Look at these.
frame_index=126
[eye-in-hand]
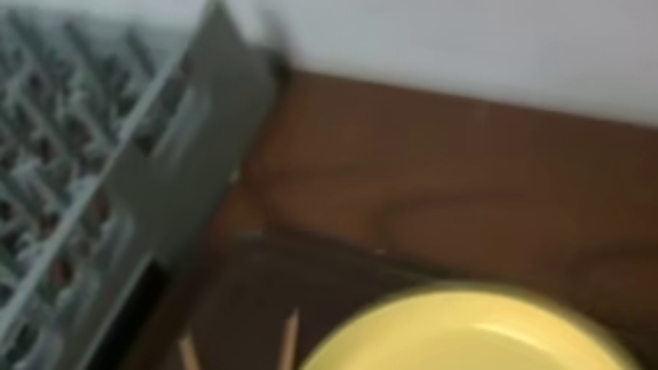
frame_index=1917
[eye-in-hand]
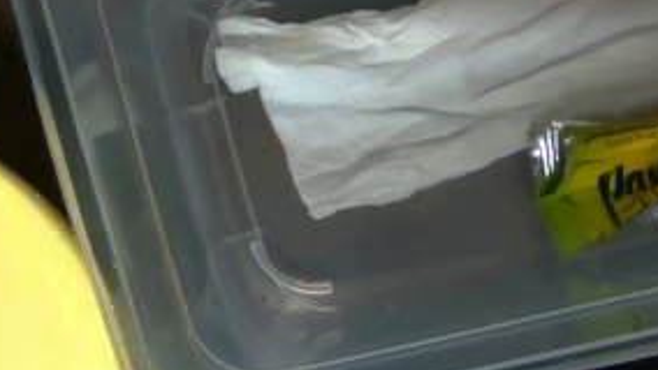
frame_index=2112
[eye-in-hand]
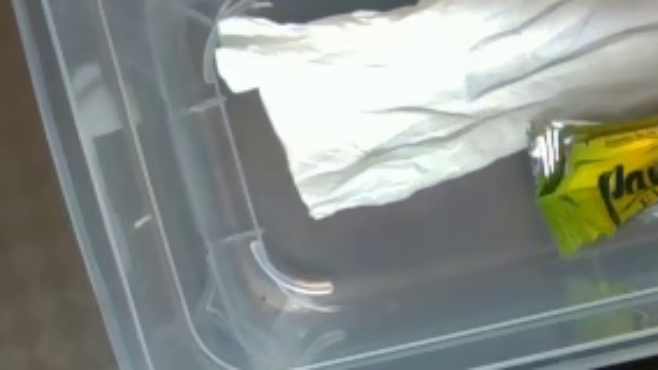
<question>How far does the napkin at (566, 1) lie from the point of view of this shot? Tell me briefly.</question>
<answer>Maybe 232 mm.</answer>
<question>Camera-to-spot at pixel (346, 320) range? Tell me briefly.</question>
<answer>Close to 250 mm.</answer>
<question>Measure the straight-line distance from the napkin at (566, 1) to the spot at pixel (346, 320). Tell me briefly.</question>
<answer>Somewhere around 117 mm.</answer>
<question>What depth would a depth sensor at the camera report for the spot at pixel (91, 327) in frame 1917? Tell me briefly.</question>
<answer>Depth: 258 mm.</answer>
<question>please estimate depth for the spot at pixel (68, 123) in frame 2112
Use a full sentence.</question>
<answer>The spot at pixel (68, 123) in frame 2112 sits about 161 mm away.</answer>
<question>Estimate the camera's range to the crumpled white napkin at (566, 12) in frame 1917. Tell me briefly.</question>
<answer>Roughly 231 mm from the viewpoint.</answer>
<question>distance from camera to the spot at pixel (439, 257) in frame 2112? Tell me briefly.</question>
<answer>Looks like 249 mm.</answer>
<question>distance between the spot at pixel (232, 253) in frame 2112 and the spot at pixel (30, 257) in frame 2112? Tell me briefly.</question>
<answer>~76 mm</answer>
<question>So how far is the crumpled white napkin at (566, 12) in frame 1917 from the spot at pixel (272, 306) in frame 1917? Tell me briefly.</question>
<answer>Straight line: 127 mm.</answer>
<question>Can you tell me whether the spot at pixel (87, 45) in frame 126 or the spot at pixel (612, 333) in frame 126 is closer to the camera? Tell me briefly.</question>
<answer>The spot at pixel (612, 333) in frame 126, I think.</answer>
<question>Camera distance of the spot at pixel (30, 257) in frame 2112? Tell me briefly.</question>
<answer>I'd estimate 262 mm.</answer>
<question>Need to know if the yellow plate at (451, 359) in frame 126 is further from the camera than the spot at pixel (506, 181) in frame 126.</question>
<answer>no</answer>
